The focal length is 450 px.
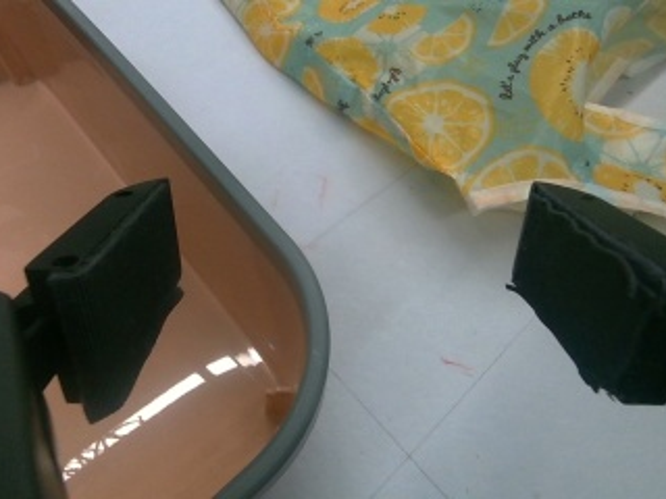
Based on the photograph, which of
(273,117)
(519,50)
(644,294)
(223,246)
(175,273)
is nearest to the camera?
(644,294)

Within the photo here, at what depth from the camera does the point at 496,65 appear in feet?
0.674

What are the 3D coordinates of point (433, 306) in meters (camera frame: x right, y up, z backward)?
(0.044, -0.025, -0.200)

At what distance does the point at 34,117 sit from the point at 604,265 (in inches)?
10.39

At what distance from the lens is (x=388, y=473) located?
16.3 cm

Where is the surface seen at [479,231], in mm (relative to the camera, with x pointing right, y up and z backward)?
(71, 9, -223)

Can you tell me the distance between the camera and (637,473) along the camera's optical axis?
0.563 feet

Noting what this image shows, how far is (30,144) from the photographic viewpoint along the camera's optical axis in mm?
222

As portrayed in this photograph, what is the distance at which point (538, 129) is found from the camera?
19.7cm

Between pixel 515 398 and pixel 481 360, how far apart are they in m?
0.019

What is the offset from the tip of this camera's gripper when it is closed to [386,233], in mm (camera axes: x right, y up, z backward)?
(24, 3, -109)

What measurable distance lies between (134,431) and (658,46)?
356mm

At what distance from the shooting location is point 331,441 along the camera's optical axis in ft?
0.546

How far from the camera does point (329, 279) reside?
0.662 ft

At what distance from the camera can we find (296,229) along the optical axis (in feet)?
0.701

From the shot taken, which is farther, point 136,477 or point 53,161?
point 53,161

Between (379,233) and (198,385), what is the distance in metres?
0.105

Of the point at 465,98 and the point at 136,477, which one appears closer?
the point at 136,477

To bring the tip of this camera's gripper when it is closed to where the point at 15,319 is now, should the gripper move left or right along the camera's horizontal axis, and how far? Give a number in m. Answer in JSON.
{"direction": "left", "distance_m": 0.049}

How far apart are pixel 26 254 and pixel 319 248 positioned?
0.129 metres

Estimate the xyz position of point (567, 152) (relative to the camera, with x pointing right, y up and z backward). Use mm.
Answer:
(101, 42, -198)

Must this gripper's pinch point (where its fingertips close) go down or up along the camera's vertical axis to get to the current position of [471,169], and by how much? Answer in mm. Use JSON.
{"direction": "up", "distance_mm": 30}

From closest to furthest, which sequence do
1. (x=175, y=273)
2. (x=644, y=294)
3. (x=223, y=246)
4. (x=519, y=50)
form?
(x=644, y=294), (x=175, y=273), (x=223, y=246), (x=519, y=50)

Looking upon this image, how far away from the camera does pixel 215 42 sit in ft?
0.910

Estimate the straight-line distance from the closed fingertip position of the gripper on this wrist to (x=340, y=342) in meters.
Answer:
0.090

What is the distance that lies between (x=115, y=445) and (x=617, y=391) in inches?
6.21
